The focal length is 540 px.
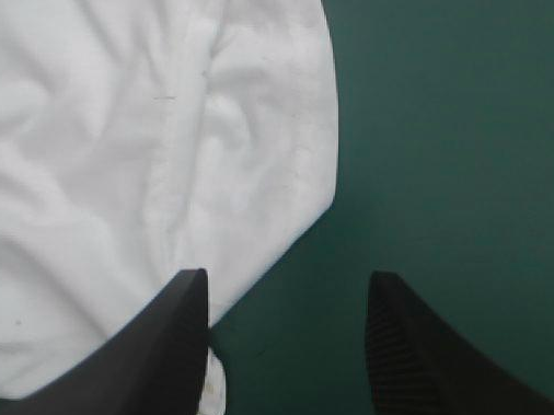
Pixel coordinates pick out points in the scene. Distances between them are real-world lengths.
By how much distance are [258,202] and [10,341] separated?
0.155m

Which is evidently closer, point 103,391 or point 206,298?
point 103,391

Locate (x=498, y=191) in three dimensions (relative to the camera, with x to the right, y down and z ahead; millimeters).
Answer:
(117, -9, 287)

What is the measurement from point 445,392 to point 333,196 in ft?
0.717

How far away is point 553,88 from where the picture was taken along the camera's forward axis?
282 mm

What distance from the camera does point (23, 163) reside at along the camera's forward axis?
0.298 m

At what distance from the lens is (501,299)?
0.954ft

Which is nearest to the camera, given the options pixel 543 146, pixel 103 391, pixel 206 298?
pixel 103 391

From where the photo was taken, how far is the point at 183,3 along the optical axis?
287 millimetres

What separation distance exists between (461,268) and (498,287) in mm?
21

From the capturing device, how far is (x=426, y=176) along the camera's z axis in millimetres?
289

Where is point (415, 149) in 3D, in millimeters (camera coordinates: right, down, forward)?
(74, -31, 288)

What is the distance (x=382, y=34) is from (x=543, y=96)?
0.091 metres

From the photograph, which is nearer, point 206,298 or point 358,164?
point 206,298

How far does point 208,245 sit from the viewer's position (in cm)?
29.4

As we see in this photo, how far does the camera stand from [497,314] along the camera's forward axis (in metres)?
0.291

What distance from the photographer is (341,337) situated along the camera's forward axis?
11.68 inches

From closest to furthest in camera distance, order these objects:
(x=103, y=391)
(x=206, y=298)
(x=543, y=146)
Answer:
(x=103, y=391) < (x=206, y=298) < (x=543, y=146)

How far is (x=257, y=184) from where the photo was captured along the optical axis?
29.2cm

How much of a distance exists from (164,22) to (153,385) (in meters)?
0.246

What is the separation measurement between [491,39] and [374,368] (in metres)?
0.228

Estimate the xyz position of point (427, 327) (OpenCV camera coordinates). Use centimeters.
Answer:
(2.6, 2.0, 9.4)
